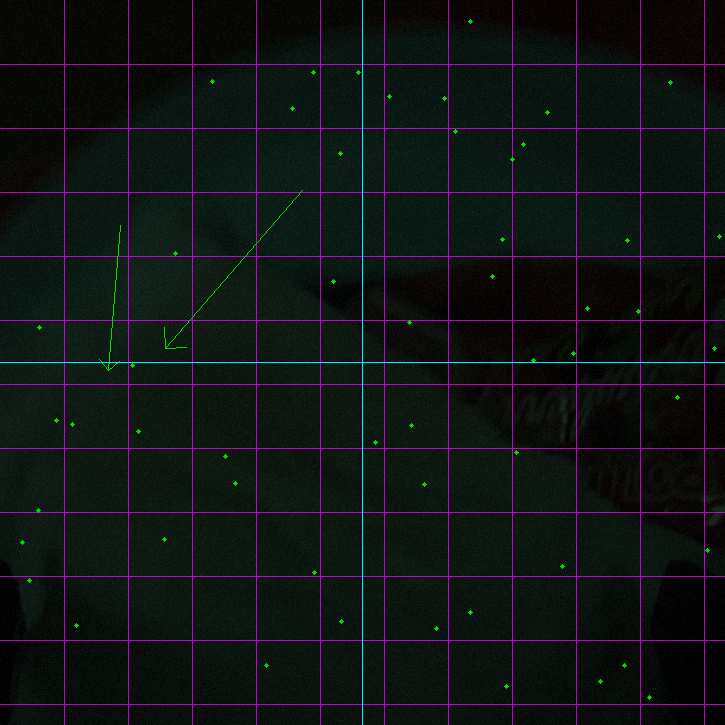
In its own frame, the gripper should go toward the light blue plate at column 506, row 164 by 1.3 inches to the right and 2.0 inches up.
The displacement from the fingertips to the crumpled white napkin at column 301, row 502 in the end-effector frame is 0.2 inches to the left, 0.4 inches up and 0.4 inches forward.
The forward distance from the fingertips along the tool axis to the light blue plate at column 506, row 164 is 2.4 inches.
